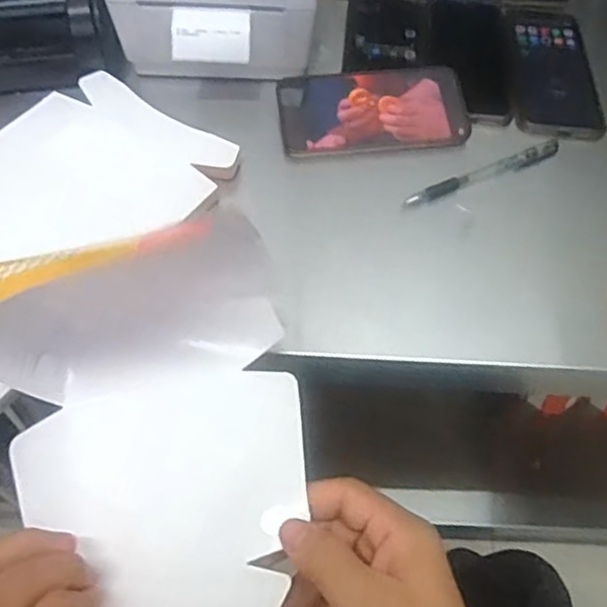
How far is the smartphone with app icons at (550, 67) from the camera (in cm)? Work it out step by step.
Edges: (556, 13), (556, 138)
Real span parallel to the image plane ~ 11.9 cm
Span in pixels = 138 - 13 = 125 px
Focal length ~ 660 px
Distance = focal length * real span / span in pixels = 660 * 11.9 / 125 = 62.8 cm
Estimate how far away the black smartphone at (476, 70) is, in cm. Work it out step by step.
Edges: (468, 1), (473, 121)
Real span parallel to the image plane ~ 11.2 cm
Span in pixels = sqrt((473 - 468)**2 + (121 - 1)**2) = 120 px
Distance = focal length * real span / span in pixels = 660 * 11.2 / 120 = 61.6 cm
